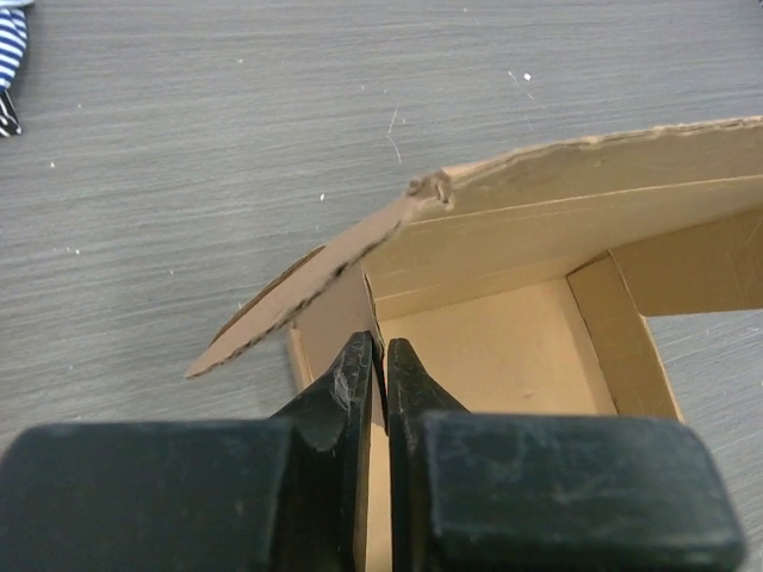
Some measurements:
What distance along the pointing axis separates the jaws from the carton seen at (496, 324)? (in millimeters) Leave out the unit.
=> 143
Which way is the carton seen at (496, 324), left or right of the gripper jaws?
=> right
